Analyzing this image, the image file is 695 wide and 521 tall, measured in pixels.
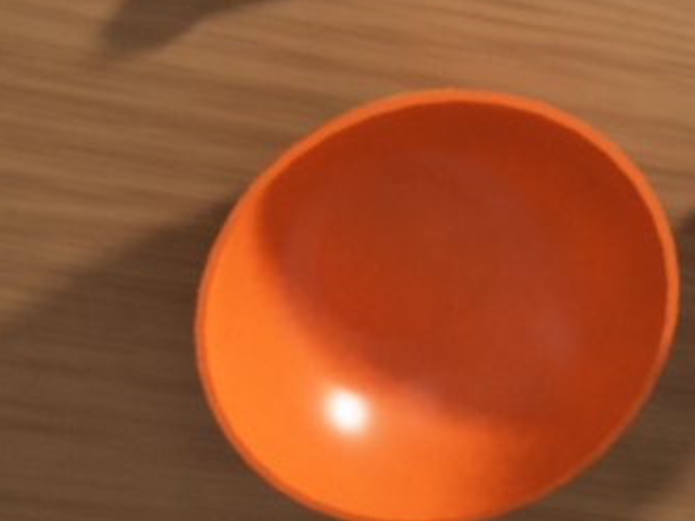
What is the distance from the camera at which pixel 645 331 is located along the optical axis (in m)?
0.37

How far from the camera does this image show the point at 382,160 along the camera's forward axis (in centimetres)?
37.4

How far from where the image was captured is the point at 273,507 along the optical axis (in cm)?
42.6

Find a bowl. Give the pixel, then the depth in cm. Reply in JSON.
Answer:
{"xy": [436, 308], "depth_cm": 40.1}

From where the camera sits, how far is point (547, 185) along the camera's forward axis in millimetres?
376

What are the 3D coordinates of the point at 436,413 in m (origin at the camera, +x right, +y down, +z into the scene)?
(0.029, 0.051, 0.403)

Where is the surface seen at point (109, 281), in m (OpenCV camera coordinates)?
(-0.079, 0.007, 0.379)

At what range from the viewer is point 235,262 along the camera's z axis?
1.173 feet

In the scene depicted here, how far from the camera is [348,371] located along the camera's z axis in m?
0.40

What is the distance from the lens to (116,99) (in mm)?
355

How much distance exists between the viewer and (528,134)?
0.36 metres
